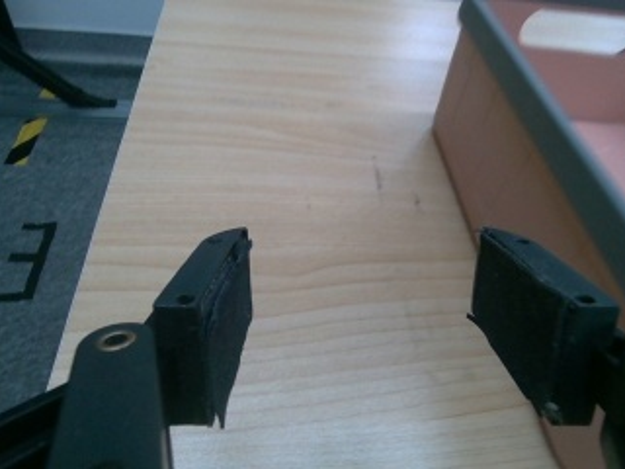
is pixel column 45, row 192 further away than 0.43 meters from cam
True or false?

True

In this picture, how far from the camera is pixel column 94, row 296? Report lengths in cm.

18.3 centimeters

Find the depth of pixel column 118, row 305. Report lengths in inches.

7.1 inches

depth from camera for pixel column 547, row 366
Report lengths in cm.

7.3 centimeters

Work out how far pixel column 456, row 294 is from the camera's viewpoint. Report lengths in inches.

8.1 inches

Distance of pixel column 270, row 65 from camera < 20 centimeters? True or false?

False

